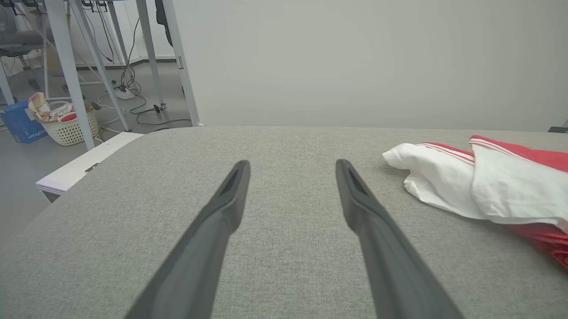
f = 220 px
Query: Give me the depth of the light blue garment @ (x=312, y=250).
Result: This photo doesn't show any light blue garment.
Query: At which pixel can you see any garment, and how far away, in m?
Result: (x=483, y=186), 0.219 m
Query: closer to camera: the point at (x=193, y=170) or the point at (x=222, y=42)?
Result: Closer: the point at (x=193, y=170)
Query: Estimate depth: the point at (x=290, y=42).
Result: Looks like 0.563 m.
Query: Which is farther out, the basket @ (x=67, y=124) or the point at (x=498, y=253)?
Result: The basket @ (x=67, y=124), by depth.
